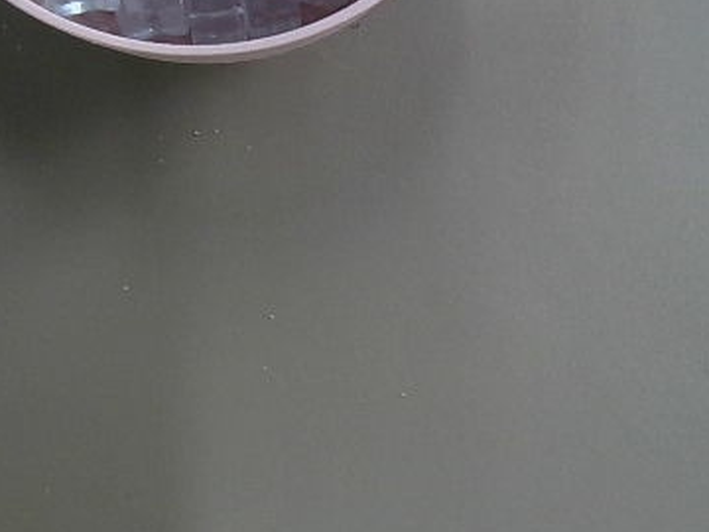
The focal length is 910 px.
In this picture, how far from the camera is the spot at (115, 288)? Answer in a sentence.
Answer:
The spot at (115, 288) sits 14.4 in from the camera.
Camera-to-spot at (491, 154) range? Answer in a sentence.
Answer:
In this image, the depth of the spot at (491, 154) is roughly 14.8 in.
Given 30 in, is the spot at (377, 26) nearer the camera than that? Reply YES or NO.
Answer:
YES
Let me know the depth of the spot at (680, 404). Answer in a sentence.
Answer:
The estimated depth of the spot at (680, 404) from the camera is 14.9 in.
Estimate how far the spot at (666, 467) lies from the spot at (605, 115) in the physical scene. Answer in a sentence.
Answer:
Between the spot at (605, 115) and the spot at (666, 467), the distance is 5.7 in.
